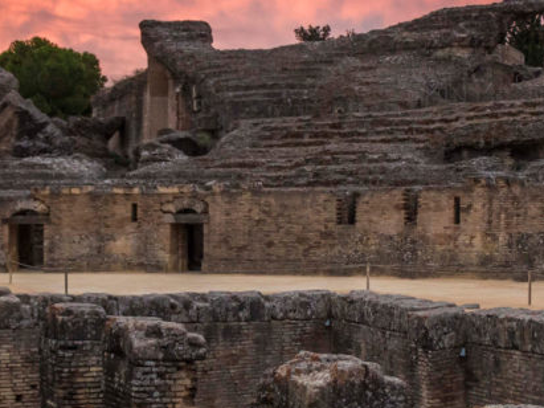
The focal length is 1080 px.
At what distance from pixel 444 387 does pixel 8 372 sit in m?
5.42

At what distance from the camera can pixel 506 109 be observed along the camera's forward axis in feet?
79.0

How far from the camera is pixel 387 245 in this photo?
21.1m

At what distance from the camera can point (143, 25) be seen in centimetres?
4005

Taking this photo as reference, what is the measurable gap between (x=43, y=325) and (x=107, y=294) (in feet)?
8.11

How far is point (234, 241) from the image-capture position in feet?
73.6

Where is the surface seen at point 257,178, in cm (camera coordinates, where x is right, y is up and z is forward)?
(-31, 55, 2332)

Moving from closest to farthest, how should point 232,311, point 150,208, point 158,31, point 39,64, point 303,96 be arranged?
point 232,311 < point 150,208 < point 303,96 < point 158,31 < point 39,64

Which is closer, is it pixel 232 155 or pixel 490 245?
pixel 490 245

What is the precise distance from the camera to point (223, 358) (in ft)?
44.7

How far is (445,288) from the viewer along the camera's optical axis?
16.8 m

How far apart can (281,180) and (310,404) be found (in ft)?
54.5

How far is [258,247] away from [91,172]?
6700 millimetres

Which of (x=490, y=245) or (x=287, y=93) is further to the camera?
(x=287, y=93)

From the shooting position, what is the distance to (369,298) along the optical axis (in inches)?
520

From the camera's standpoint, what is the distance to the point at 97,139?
133 ft

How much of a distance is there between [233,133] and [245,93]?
5273mm

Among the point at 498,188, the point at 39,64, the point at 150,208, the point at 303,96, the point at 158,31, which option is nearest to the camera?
the point at 498,188

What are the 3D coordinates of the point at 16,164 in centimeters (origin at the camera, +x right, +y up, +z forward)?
(-608, 93, 2608)

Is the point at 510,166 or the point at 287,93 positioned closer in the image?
the point at 510,166

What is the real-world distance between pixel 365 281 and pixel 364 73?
15.0 meters

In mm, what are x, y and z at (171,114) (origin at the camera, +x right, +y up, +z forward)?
(-3618, 3220, 39244)

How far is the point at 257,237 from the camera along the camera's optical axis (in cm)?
2227
